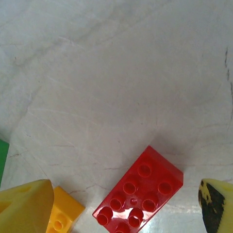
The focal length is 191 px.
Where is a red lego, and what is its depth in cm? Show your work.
Location: (139, 194)
Edge pixels: (119, 180), (157, 211)
Span in the image = sqrt((157 - 119)**2 + (211 - 180)**2) = 49 px
Actual span ~ 3.1 cm
Depth = focal length * actual span / span in the image = 191 * 3.1 / 49 = 12.1 cm
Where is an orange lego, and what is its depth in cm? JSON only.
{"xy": [65, 213], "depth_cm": 14.5}
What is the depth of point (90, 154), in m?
0.15
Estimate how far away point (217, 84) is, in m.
0.12
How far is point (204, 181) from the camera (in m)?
0.09
